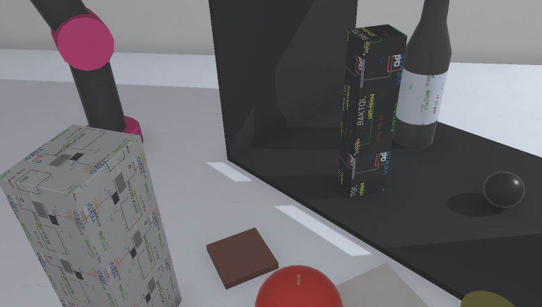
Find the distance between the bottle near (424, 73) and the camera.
55.0 cm

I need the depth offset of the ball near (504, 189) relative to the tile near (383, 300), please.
7.5 cm

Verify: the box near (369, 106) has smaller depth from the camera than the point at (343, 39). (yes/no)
yes

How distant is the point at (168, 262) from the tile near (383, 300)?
20.9 cm

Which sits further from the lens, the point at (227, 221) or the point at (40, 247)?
the point at (227, 221)

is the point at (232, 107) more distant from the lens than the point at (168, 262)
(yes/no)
yes

